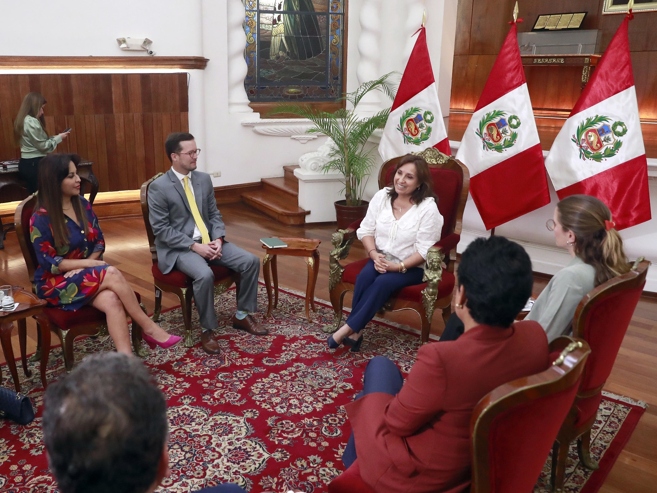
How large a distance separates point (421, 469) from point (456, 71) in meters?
8.17

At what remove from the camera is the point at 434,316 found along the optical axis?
13.8ft

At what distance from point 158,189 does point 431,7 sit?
4.10 m

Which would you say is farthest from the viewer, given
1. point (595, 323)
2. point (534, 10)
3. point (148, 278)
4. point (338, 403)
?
point (534, 10)

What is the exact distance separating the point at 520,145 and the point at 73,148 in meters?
4.67

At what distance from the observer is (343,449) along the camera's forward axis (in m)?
2.68

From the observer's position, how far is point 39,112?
554 centimetres

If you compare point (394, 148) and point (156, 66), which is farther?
point (156, 66)

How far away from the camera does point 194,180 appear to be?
3.88 meters

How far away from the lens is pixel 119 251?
5.52 m

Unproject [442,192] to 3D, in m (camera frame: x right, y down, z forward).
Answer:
(0.79, -0.37, 4.01)

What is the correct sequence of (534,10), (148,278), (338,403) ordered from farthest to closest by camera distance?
(534,10) > (148,278) > (338,403)

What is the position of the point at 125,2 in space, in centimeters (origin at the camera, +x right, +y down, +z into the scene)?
(-224, -270, 638)

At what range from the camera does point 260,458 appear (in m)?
2.60

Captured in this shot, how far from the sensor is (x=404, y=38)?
22.0 feet

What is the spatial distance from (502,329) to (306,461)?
1.37m

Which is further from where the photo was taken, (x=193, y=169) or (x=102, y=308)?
(x=193, y=169)

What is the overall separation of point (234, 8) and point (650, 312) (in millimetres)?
5595

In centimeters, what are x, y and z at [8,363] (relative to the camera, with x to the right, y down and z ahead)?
(-163, 59, 294)

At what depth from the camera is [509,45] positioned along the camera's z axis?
445cm

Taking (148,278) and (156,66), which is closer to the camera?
(148,278)

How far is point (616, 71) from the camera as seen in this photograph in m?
4.11

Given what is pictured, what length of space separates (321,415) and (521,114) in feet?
9.42
